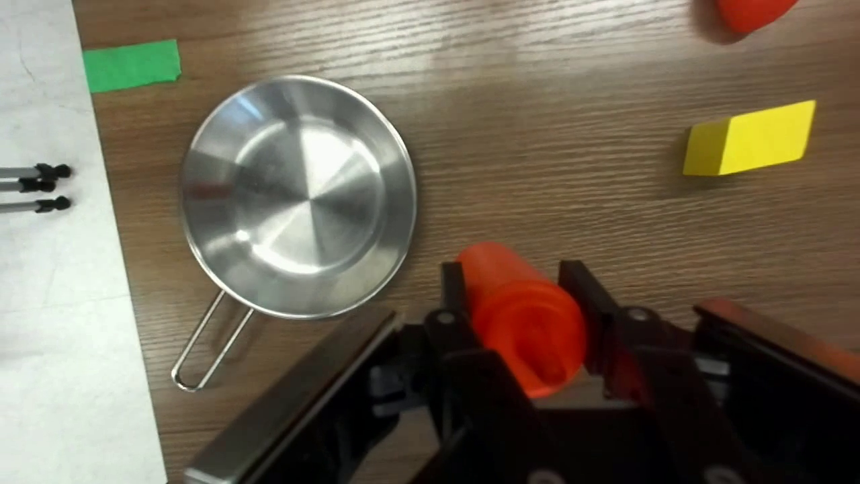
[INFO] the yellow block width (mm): 29
